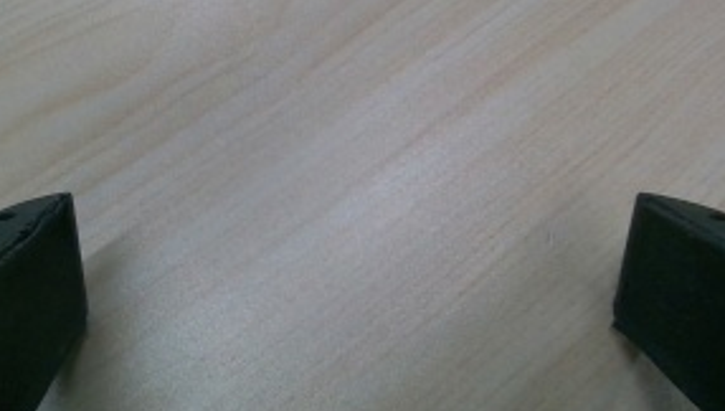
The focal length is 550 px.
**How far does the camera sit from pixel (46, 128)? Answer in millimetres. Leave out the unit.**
109

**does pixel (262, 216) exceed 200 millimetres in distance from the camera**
no

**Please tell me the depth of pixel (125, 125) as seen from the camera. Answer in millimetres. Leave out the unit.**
112

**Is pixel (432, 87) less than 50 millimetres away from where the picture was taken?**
no

